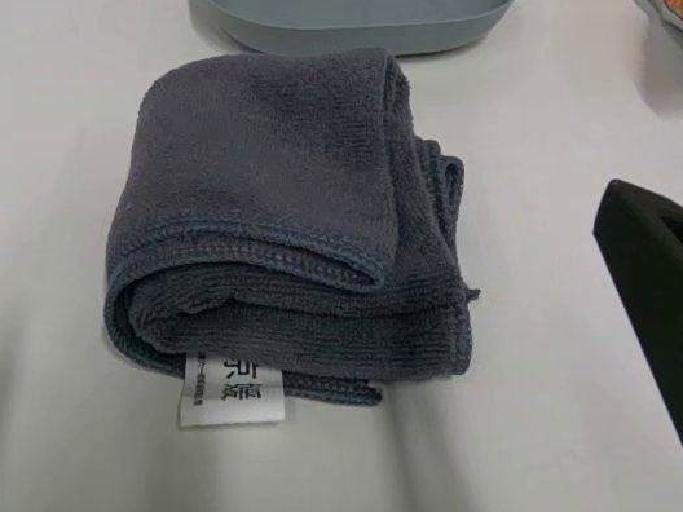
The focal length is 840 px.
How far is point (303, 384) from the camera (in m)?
0.213
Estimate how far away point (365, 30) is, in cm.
32.0
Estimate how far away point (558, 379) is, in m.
0.216
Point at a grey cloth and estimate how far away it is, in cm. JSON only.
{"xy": [283, 221], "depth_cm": 19.5}
